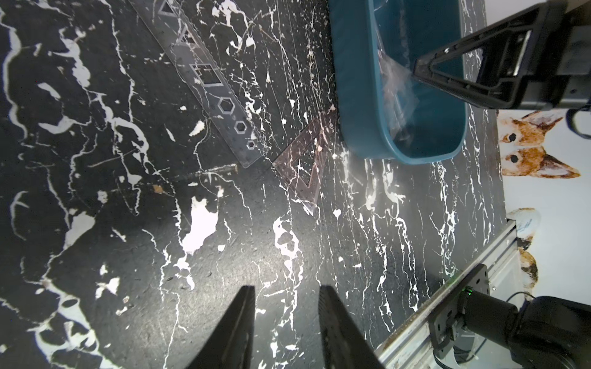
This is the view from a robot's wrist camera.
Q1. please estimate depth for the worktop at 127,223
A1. Looks like 146 millimetres.

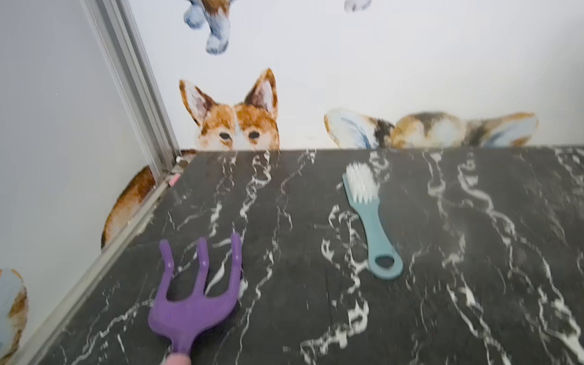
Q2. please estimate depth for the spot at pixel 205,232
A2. Looks like 340 millimetres.

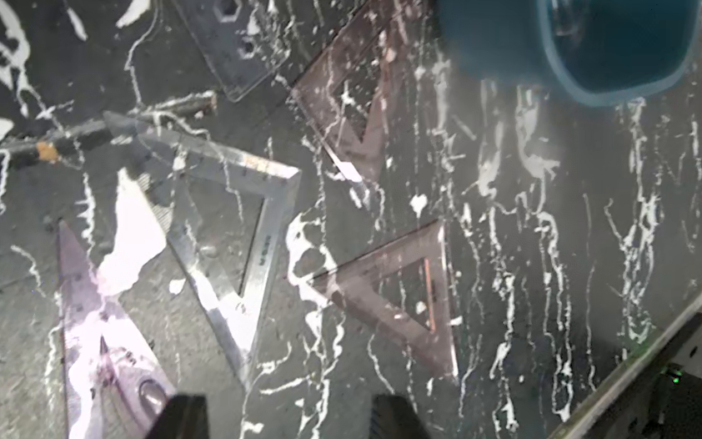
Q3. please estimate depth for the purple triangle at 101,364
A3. Looks like 196 millimetres.

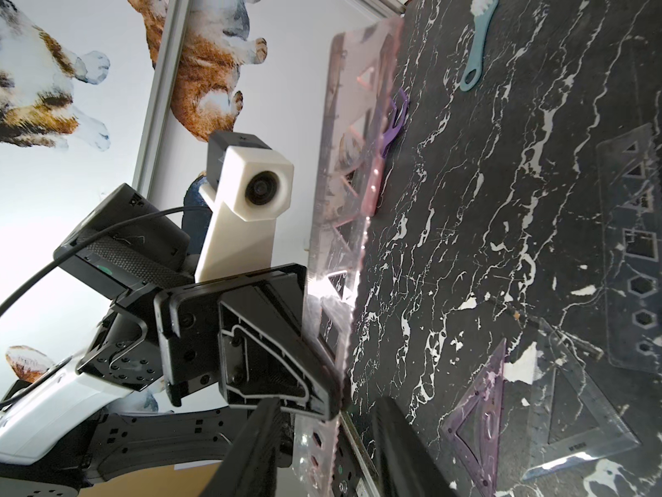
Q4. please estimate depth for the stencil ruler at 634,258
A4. Looks like 194 millimetres.

